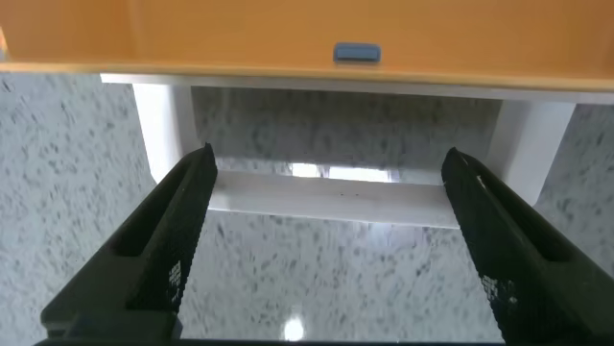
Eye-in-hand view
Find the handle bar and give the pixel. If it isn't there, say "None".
331,197
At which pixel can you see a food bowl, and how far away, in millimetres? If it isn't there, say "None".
None
